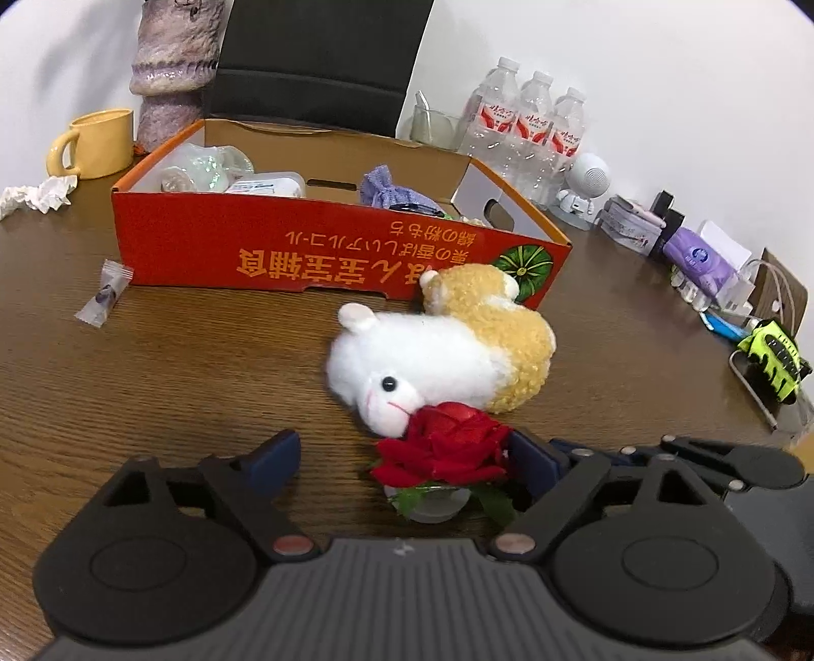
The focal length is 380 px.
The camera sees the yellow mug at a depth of thirty-one centimetres.
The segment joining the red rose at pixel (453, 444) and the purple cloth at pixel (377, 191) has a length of twenty-six centimetres.
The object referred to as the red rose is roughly five centimetres long.
